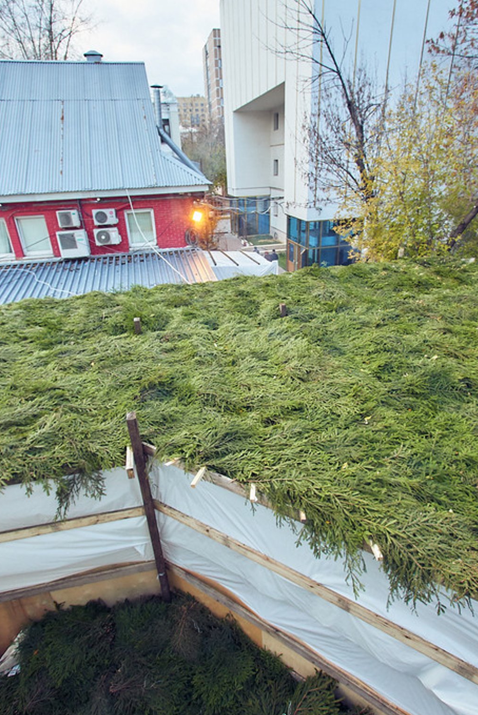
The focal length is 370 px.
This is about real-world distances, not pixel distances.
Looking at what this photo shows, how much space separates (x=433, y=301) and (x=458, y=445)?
2840mm

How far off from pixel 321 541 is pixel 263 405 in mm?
1096

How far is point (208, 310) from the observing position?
481cm

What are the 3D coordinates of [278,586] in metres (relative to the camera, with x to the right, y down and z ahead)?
(0.28, 1.59, 2.63)

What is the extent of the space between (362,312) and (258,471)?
297 cm

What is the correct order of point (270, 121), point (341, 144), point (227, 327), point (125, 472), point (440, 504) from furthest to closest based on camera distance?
point (270, 121) → point (341, 144) → point (227, 327) → point (125, 472) → point (440, 504)

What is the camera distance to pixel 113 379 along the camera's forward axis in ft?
11.0

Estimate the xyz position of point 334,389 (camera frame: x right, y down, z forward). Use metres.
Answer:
(0.79, 0.26, 3.10)

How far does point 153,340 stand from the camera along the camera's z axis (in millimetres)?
3998

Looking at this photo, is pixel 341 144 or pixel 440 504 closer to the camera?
pixel 440 504

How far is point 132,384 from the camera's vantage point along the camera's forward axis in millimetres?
3259

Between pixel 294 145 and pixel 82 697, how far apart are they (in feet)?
52.8

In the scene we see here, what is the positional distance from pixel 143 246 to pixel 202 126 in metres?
38.8

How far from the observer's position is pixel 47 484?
2465 millimetres

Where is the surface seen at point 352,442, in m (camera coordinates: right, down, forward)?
(0.76, 0.57, 2.52)

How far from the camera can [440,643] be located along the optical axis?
2.05 metres

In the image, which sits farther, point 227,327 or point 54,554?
point 227,327

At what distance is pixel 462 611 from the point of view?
6.31 feet

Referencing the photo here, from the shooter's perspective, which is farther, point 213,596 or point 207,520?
point 213,596

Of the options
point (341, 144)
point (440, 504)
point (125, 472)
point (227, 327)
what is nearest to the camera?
point (440, 504)

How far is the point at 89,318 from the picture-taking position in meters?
4.57

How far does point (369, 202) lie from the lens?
915 centimetres

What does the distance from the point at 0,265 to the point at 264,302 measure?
24.4 ft
